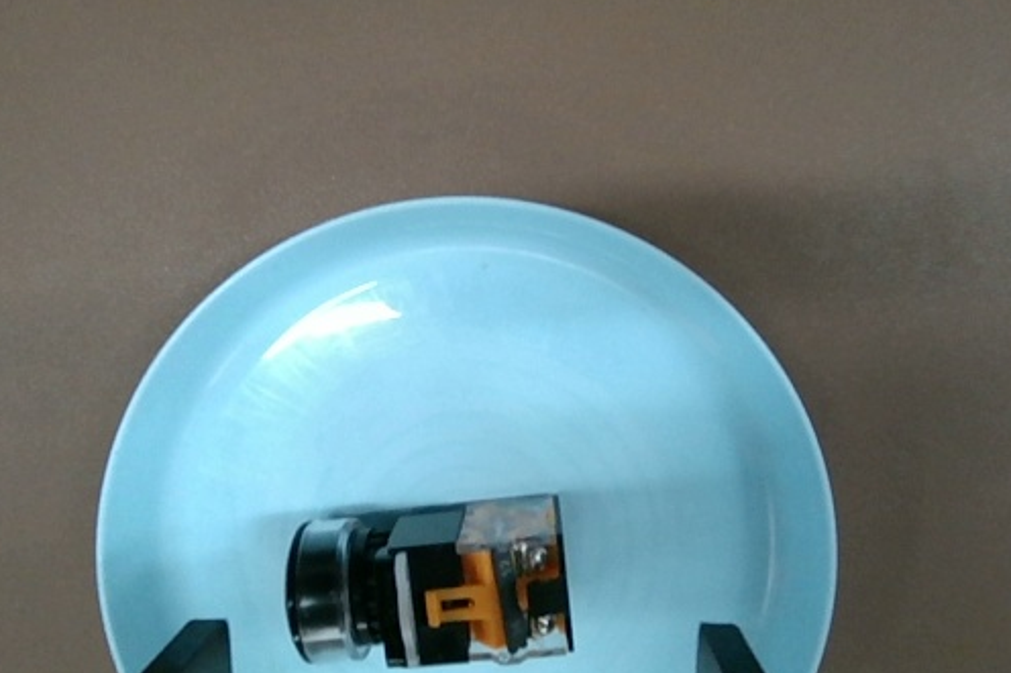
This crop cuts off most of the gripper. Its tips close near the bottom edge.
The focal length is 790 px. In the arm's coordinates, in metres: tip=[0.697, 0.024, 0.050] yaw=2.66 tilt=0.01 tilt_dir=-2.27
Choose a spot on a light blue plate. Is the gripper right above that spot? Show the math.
Light blue plate: at (429, 349)
Spot straight below the gripper: (469, 629)
Error right in the image ≈ -0.011 m
Error up in the image ≈ 0.063 m
Image right, in the arm's axes = (cos(yaw), sin(yaw)) = (cos(2.66), sin(2.66)) = (-0.886, 0.463)
Image up, in the arm's axes = (-sin(yaw), cos(yaw)) = (-0.463, -0.886)
Move = error right × image right + error up × image up = -0.011 × (-0.886, 0.463) + 0.063 × (-0.463, -0.886) = (-0.019, -0.061) m
New position = tip + move = (0.697, 0.024) + (-0.019, -0.061) = (0.678, -0.037) m
Length of the move = √((-0.019)² + (-0.061)²) = 0.064 m
Lined up (within 0.02 m)? 0.064 ≥ 0.02, so no
